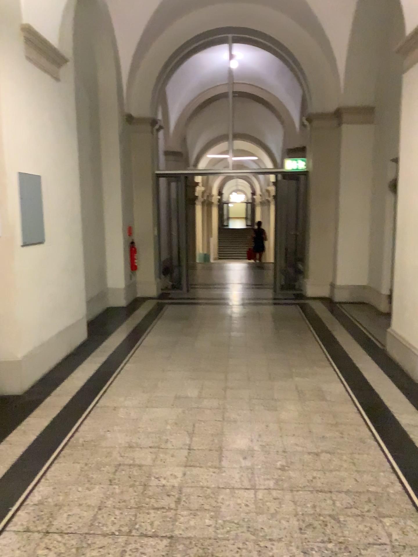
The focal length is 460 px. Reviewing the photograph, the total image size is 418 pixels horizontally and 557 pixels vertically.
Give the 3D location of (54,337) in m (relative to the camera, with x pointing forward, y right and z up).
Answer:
(4.53, -1.51, -0.64)

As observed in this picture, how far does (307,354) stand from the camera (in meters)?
4.77

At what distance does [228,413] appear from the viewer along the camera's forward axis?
3438mm

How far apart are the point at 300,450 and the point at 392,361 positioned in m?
1.99

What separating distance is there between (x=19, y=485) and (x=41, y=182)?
8.63 feet

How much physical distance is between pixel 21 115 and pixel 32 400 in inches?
91.4

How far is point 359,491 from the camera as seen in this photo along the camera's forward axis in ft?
8.13

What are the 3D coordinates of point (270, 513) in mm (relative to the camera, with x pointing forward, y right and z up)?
(2307, 309, -1205)

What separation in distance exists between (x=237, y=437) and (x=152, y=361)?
1.70 meters

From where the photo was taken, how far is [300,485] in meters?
2.54

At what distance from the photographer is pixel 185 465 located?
2.74m

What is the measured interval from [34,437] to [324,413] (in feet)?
6.69

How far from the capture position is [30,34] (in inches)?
156

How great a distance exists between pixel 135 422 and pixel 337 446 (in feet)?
4.57

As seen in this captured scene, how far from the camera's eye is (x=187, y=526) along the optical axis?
7.25 ft

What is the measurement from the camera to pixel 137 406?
3553 millimetres

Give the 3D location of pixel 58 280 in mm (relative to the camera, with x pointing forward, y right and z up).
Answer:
(4664, -1508, -84)

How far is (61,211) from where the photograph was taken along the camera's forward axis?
4719mm
